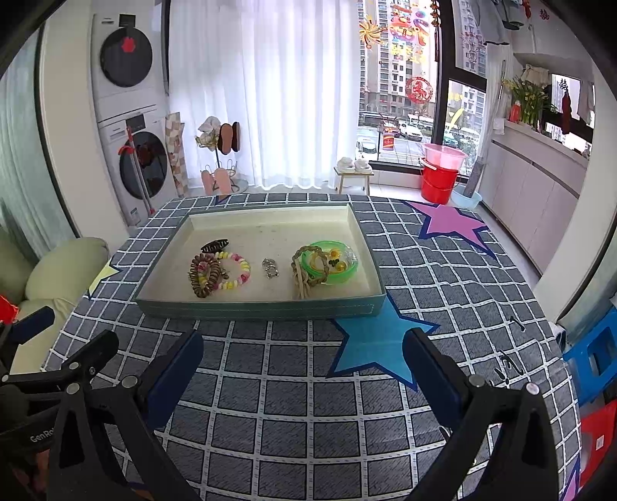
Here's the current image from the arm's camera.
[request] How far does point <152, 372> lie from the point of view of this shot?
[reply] It's about 0.066m away.
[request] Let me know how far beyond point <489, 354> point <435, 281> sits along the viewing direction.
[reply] That's about 0.093m.
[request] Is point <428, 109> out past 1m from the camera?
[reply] yep
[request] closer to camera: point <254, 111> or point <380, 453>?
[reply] Point <380, 453>.
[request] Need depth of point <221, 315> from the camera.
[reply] I'd estimate 0.245m.
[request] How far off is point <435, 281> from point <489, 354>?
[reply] Around 0.126m.
